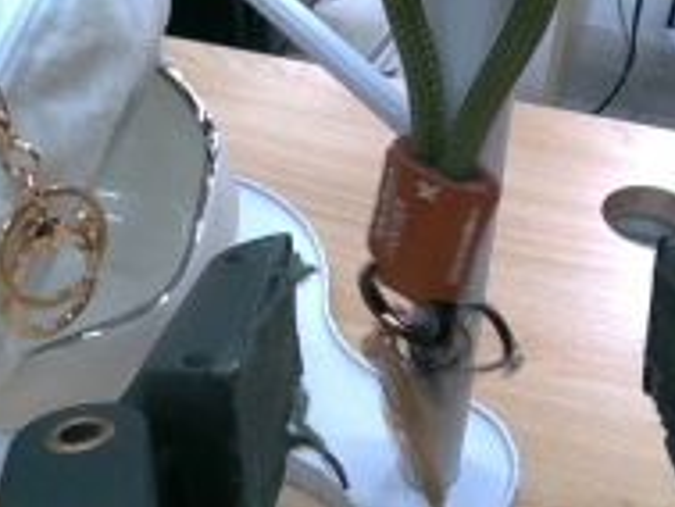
Between point (480, 173) and point (541, 198), how far is it?
1. 75.4 cm
2. 22.3 cm
3. 41.0 cm
2.

Between point (23, 62) and point (41, 305), how far is it?
1. 2.8 cm
2. 11.3 cm
3. 22.8 cm
4. 5.6 cm
4.

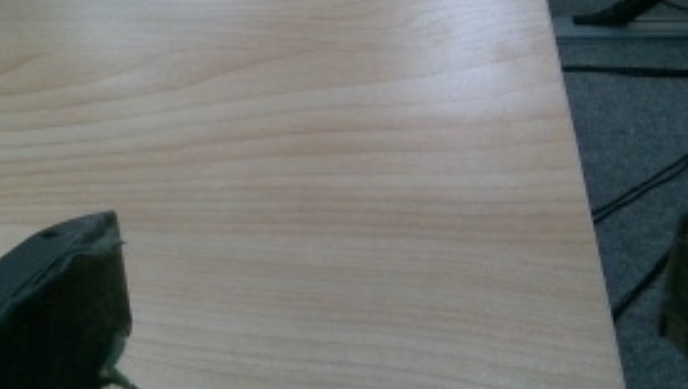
Between point (18, 128) and point (18, 118), how far is it?
0.6 cm

Between point (270, 365) and point (452, 375), how far is it?
1. 8.8 cm
2. 1.9 cm
3. 4.1 cm
4. 0.9 cm
3.

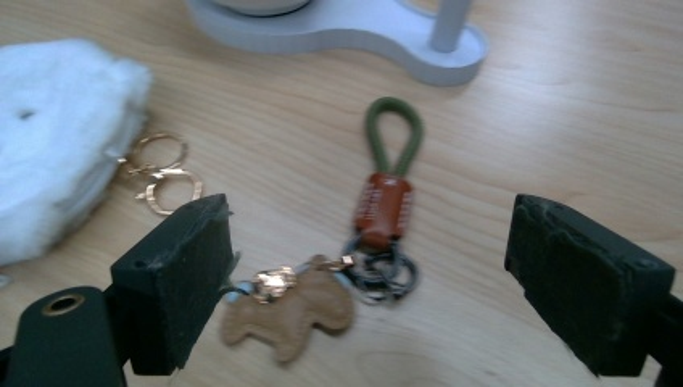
Between point (588, 83) and point (244, 123), how far is it?
1. 5.6 cm
2. 11.6 cm
3. 23.6 cm
4. 48.4 cm
3.

Between point (335, 321) and point (413, 215), how far is it?
1. 9.8 cm
2. 20.5 cm
3. 6.7 cm
4. 14.2 cm
3.

